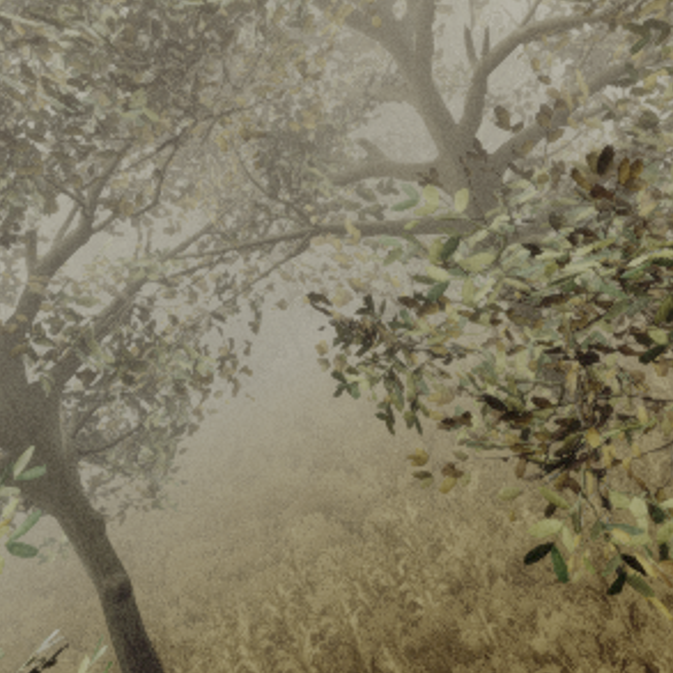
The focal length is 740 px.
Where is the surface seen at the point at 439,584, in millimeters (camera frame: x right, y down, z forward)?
(830, 2078, 6827)

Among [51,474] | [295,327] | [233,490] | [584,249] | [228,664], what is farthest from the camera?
[295,327]

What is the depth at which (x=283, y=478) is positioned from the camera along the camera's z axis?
1450cm

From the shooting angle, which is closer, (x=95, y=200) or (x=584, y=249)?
(x=584, y=249)

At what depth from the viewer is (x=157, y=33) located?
6.05 m

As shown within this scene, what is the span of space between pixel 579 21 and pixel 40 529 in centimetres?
2411

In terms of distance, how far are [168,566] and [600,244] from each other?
35.8 ft

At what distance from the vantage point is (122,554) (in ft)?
50.5

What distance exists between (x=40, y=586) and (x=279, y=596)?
32.3 ft

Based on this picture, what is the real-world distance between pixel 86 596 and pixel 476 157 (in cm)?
1141

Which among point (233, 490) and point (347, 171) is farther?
point (233, 490)

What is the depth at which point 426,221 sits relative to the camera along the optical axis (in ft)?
28.7

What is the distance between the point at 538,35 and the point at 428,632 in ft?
17.6

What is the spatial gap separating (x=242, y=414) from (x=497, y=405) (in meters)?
25.4

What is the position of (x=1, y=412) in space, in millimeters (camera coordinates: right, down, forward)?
(-3704, 801, 7816)

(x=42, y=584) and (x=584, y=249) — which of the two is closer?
(x=584, y=249)

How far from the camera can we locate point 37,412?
8.02 meters

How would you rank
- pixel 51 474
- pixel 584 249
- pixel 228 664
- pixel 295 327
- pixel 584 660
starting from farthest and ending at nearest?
pixel 295 327 → pixel 51 474 → pixel 228 664 → pixel 584 660 → pixel 584 249

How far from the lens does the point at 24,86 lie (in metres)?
5.22

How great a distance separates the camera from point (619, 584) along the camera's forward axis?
4.06 meters

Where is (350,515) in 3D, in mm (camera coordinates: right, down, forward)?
(113, 2505, 11163)

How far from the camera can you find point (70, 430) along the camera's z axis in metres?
9.44

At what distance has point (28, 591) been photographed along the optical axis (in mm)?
16137
